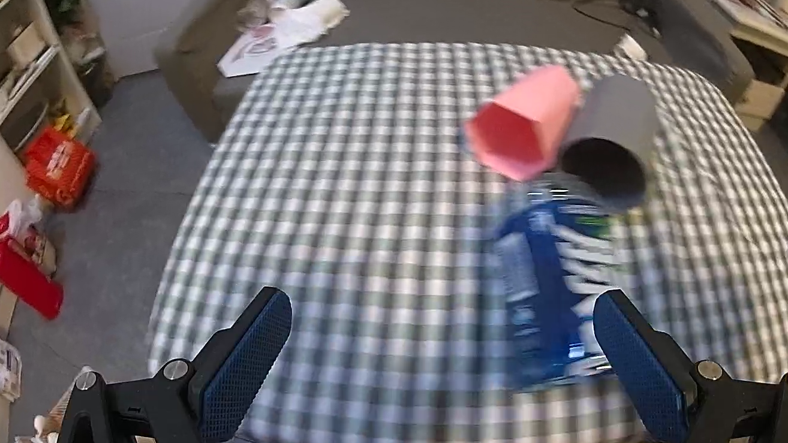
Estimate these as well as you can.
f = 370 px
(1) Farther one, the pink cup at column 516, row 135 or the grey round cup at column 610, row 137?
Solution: Probably the pink cup.
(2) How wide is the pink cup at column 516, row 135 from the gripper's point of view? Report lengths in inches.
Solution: It's about 2.4 in across.
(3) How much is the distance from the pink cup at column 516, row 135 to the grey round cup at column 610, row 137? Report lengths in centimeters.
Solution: About 6.9 cm apart.
